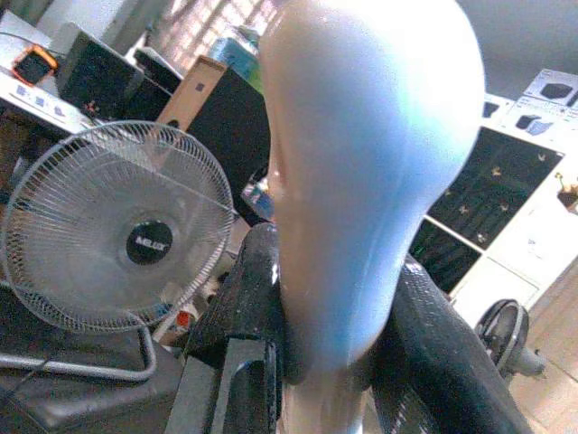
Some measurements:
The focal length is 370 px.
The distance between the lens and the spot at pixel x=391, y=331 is 6.2 centimetres.
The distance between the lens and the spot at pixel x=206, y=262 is 91.6 centimetres.
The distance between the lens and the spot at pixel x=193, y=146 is 80.9 centimetres.
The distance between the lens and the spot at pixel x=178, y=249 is 83.2 centimetres.
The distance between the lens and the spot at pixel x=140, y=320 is 85.7 centimetres.
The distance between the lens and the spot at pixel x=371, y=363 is 6.9 centimetres.
